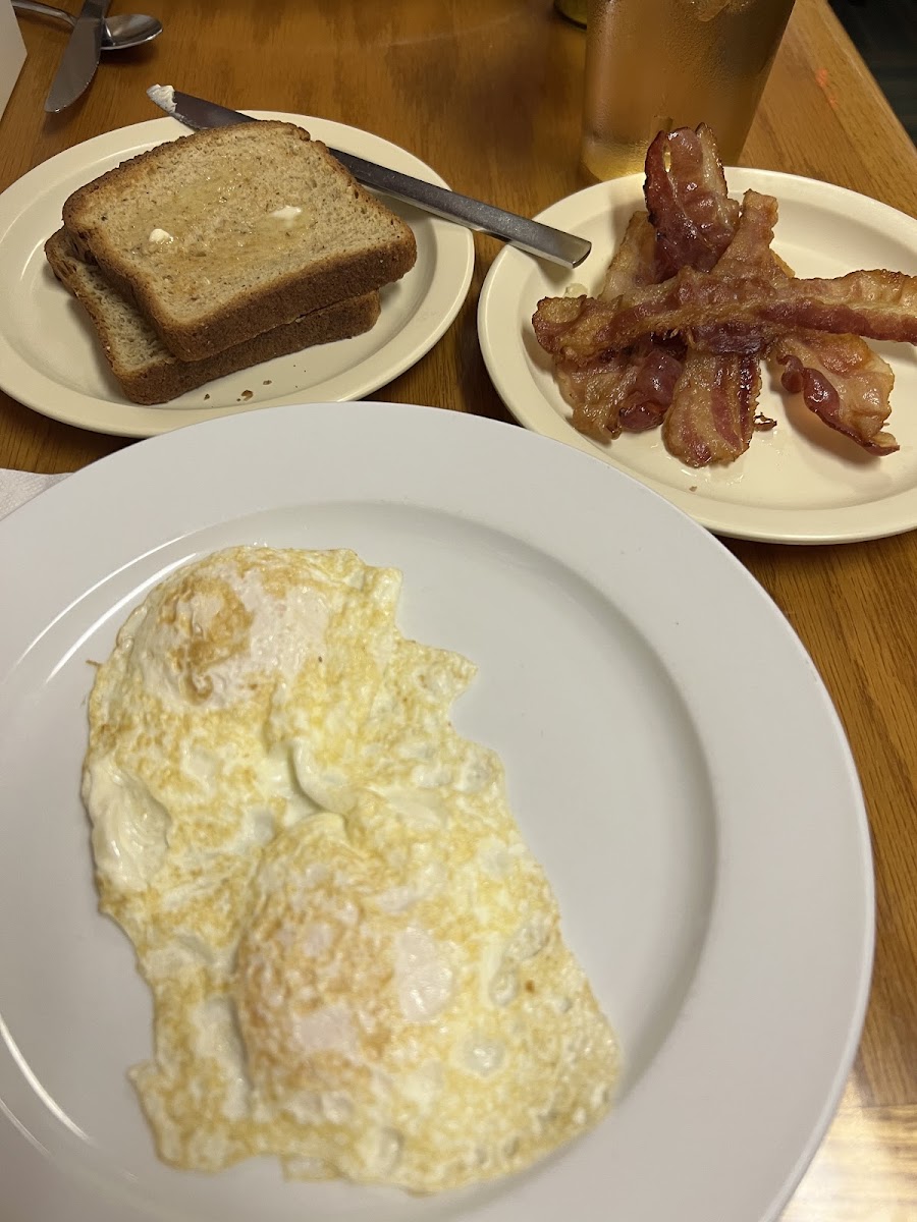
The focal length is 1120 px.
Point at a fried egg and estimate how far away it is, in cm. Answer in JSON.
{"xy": [328, 890], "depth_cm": 26.5}
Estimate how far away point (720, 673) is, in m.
0.297
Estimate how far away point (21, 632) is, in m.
0.313
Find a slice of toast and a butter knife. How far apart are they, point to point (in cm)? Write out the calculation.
Slice of toast: pixel (234, 234), depth: about 40.2 cm
Butter knife: pixel (403, 187), depth: about 41.8 cm
Difference in the image plane: about 6.4 cm
Depth difference = 41.8 - 40.2 = 1.6 cm
Total distance = sqrt(difference in the image plane^2 + depth difference^2) = sqrt(6.4^2 + 1.6^2) = 6.6 cm
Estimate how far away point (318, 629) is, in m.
0.301
